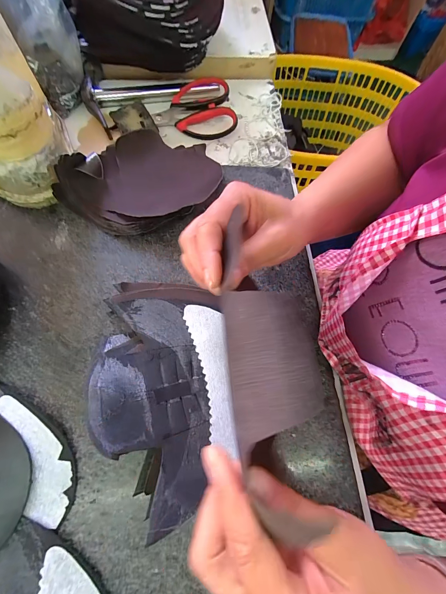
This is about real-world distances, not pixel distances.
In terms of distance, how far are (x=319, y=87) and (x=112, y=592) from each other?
3.847 feet

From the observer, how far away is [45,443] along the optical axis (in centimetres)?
25.8

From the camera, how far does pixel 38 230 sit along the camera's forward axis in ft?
1.131

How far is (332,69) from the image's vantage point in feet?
2.761

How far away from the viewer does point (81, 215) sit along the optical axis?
350 millimetres

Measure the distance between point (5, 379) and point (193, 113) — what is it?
42.9 centimetres

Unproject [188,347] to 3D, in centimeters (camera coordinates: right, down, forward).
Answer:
(-3.4, 5.0, 27.7)

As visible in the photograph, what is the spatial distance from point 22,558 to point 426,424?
32.9cm

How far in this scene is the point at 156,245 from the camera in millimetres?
346

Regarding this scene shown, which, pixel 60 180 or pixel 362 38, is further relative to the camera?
pixel 362 38

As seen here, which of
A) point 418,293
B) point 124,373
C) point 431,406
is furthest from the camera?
point 124,373

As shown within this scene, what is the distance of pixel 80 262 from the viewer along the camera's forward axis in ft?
1.092

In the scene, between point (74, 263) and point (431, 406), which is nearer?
point (431, 406)

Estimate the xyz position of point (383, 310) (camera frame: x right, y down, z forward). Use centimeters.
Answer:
(13.0, 1.1, 22.8)

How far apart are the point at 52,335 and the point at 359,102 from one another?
3.543ft

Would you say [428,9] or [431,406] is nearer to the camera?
[431,406]

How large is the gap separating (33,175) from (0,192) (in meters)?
0.064

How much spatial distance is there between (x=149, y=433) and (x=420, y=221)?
26.5 cm

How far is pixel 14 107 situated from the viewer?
272 millimetres

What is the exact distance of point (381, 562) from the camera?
0.154 meters

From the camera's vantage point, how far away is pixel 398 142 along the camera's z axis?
281mm

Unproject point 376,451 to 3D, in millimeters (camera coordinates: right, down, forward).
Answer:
(133, 134, 244)

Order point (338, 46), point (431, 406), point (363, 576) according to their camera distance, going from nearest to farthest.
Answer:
point (363, 576)
point (431, 406)
point (338, 46)
